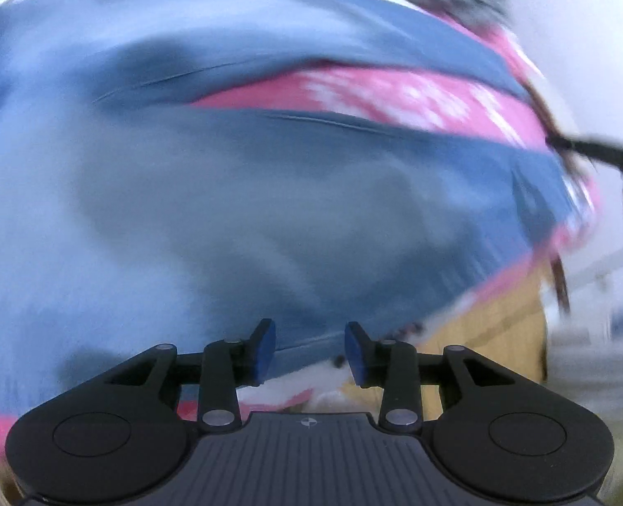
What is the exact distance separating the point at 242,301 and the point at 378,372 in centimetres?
9.2

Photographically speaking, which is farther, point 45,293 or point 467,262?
point 467,262

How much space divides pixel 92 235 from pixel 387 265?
0.602 ft

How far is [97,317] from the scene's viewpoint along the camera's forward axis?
12.7cm

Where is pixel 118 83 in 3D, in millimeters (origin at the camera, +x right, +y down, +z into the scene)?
(-129, -115, 154)

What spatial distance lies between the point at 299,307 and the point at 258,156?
0.312 feet

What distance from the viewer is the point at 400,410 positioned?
0.203 feet

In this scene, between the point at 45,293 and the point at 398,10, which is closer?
the point at 45,293

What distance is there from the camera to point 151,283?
0.145m

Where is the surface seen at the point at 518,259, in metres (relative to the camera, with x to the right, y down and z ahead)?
(0.224, 0.006, 0.279)

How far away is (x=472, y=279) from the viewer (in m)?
0.241

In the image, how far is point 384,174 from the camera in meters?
0.222

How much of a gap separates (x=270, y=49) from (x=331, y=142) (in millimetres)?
99

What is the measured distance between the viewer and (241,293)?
0.162 m

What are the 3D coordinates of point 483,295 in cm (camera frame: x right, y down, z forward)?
(15.8, 3.9, 25.1)

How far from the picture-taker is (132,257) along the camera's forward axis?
0.143 m

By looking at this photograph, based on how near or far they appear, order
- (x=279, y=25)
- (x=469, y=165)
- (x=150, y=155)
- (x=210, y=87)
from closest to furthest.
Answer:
1. (x=150, y=155)
2. (x=210, y=87)
3. (x=279, y=25)
4. (x=469, y=165)

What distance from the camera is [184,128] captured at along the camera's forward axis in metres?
0.169

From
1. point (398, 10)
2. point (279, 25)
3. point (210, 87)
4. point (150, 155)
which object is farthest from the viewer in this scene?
point (398, 10)

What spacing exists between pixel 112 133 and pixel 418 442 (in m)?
0.210

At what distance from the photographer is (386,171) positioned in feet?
0.735

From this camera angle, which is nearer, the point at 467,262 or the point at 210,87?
the point at 210,87

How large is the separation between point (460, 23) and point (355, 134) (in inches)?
18.53
